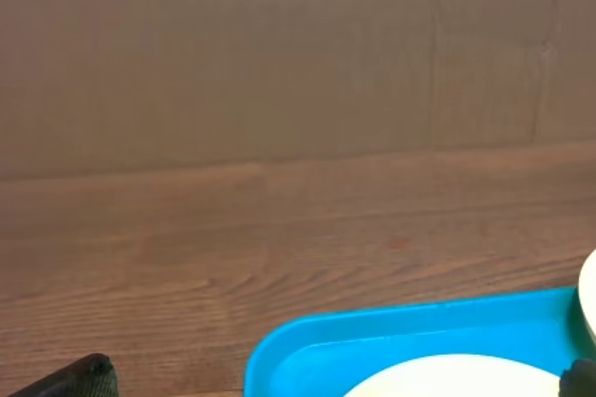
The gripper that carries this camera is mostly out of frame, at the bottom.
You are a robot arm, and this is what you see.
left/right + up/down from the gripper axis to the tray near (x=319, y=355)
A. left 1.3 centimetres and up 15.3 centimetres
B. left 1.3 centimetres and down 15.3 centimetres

B

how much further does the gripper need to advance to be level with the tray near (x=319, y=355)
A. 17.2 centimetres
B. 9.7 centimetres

A

